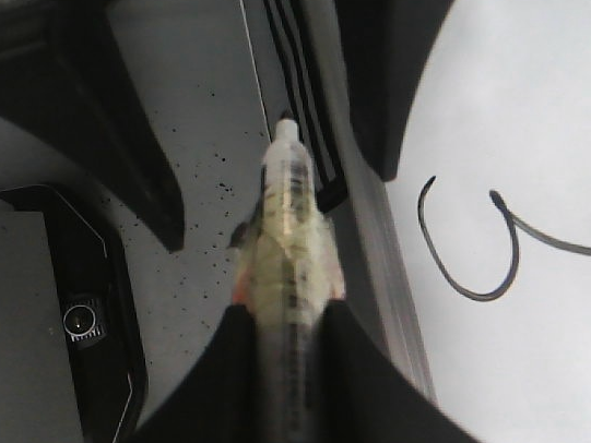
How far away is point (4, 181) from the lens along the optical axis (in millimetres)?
1065

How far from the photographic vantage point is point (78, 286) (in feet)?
2.969

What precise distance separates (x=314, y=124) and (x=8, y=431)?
1.701 feet

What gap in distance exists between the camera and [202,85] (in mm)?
1142

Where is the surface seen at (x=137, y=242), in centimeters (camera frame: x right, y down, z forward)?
(-31.8, 4.2, 107.4)

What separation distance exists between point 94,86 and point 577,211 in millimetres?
189

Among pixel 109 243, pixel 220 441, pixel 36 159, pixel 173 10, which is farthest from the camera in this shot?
pixel 173 10

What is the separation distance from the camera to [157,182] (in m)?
0.123

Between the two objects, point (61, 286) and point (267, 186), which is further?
point (61, 286)

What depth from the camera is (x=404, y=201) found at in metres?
0.267

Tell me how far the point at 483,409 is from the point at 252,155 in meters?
0.930

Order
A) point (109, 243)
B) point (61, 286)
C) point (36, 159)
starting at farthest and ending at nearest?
1. point (36, 159)
2. point (109, 243)
3. point (61, 286)

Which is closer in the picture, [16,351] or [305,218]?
[305,218]

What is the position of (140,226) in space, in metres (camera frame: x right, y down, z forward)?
(-0.313, 0.010, 1.080)

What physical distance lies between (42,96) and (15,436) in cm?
69.2

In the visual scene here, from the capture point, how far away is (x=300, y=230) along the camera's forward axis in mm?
125

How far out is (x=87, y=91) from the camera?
3.81 inches

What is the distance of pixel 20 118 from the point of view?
9.7 cm

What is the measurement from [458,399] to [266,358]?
0.605 feet

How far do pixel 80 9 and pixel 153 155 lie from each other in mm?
37

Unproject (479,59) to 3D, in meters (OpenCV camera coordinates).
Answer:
(0.081, -0.072, 0.236)

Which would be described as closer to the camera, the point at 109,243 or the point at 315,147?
the point at 315,147

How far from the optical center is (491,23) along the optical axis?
232 millimetres
